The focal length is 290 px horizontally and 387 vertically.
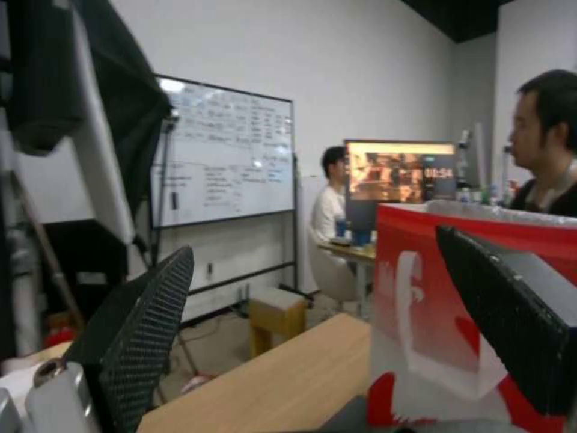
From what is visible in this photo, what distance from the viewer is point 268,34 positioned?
299.5cm

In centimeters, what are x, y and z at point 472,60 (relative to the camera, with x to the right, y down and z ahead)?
(350.5, -226.8, 551.3)

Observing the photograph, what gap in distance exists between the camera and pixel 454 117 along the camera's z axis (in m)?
5.851

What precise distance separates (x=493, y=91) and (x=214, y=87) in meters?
5.208

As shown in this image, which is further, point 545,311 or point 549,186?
point 549,186

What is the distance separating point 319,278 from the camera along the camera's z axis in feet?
7.715

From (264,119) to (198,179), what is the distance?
0.834 m

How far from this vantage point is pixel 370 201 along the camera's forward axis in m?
1.599

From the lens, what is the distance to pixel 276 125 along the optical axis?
3.002 meters

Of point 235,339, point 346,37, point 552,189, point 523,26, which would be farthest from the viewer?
point 523,26

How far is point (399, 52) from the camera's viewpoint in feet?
15.315

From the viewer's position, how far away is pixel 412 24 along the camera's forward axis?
15.977 feet

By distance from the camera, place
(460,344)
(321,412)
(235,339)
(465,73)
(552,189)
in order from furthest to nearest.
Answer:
(465,73) → (235,339) → (552,189) → (321,412) → (460,344)

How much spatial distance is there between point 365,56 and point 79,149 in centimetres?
388.8

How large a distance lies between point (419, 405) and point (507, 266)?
0.401 metres

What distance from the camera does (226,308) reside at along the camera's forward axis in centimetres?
295.2

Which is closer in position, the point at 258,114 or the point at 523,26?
the point at 258,114

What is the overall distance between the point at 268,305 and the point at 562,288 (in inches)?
79.67

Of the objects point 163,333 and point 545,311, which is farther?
point 163,333

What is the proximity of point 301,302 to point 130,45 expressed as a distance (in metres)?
1.520

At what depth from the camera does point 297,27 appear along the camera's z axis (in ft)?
10.648

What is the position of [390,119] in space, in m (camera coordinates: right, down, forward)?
(1.616, -1.180, 4.615)

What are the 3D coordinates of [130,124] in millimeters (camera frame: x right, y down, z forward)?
(-540, -247, 1003)
